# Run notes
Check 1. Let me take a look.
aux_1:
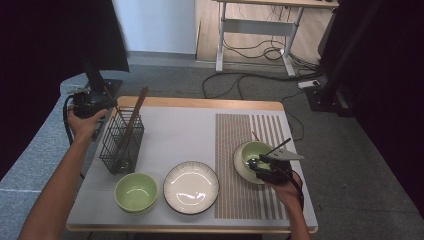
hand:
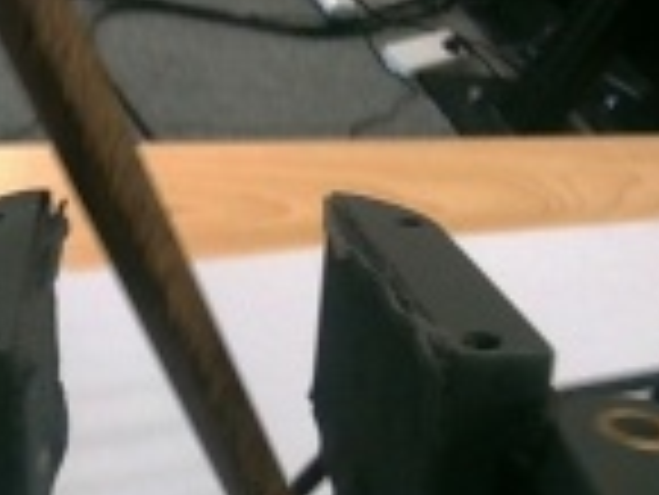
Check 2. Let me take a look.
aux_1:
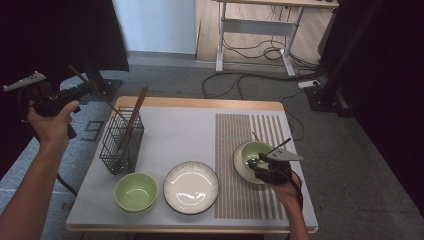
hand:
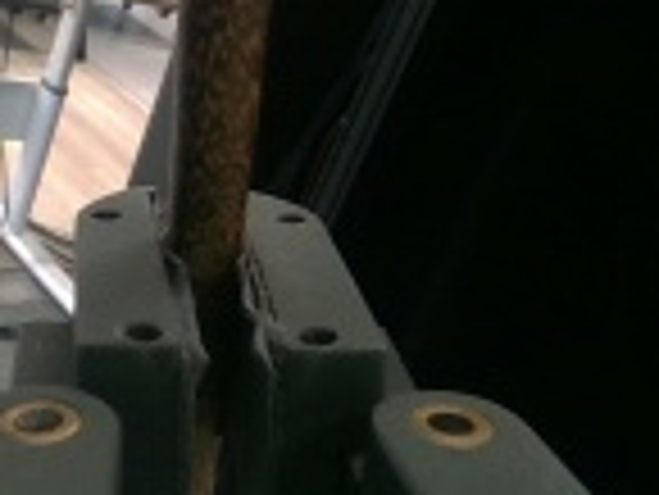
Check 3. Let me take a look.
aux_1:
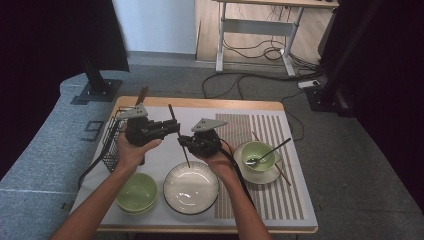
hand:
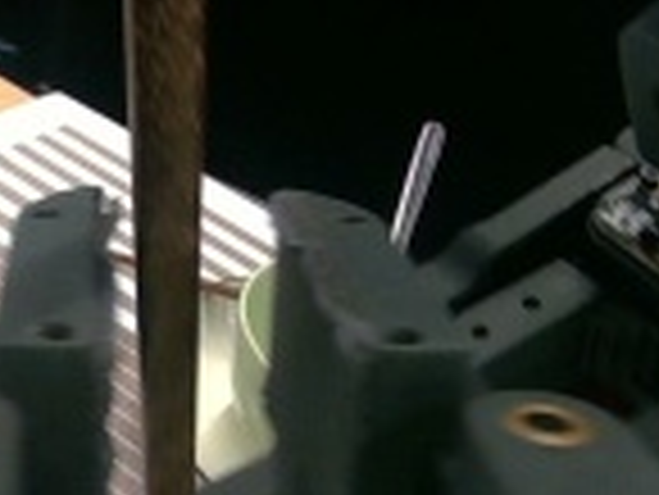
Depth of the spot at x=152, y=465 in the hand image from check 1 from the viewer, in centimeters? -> roughly 27.6 centimeters
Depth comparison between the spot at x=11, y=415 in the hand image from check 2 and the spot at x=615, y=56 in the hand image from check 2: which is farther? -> the spot at x=615, y=56 in the hand image from check 2
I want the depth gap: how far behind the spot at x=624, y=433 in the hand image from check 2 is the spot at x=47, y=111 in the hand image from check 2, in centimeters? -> roughly 52.9 centimeters
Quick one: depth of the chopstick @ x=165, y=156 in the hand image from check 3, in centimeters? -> roughly 8.2 centimeters
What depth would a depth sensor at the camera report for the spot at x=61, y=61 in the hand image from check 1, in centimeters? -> roughly 8.9 centimeters
